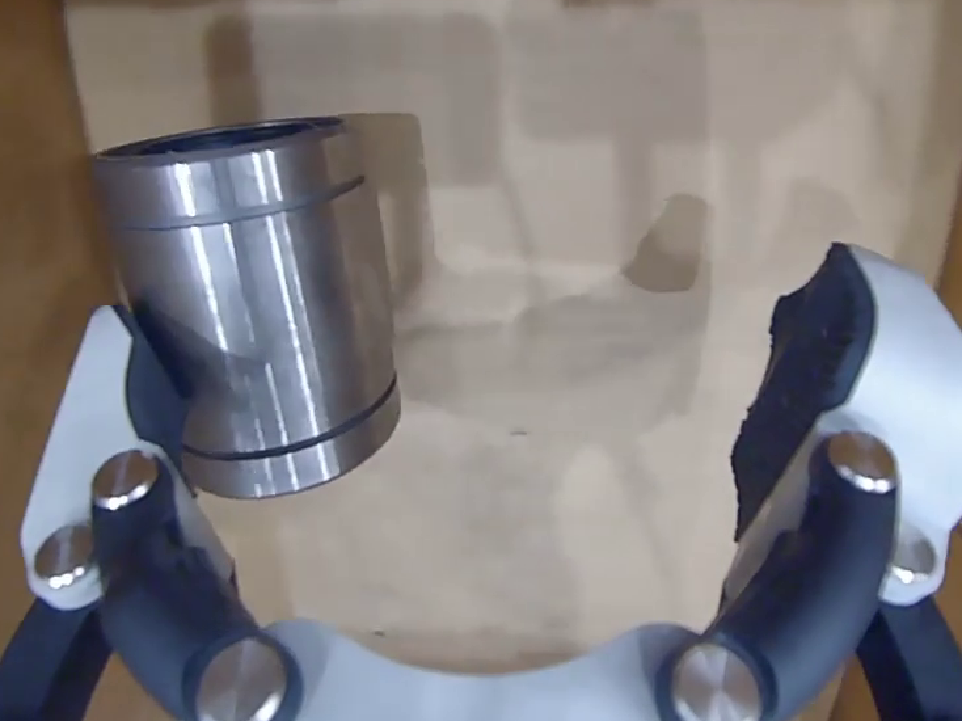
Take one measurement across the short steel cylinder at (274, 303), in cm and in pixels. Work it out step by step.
True size ≈ 4.1 cm
Opposite edges: (158, 332), (389, 275)
Apparent size = sqrt((389 - 158)^2 + (332 - 275)^2) = 238 px
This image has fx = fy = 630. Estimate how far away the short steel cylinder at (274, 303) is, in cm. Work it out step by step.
Depth = focal length * true size / apparent size = 630 * 4.1 / 238 = 10.9 cm
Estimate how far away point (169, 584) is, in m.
0.069
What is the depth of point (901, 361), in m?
0.081
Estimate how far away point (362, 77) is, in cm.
14.4
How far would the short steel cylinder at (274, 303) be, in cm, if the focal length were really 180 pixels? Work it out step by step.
Depth = focal length * true size / apparent size = 180 * 4.1 / 238 = 3.1 cm
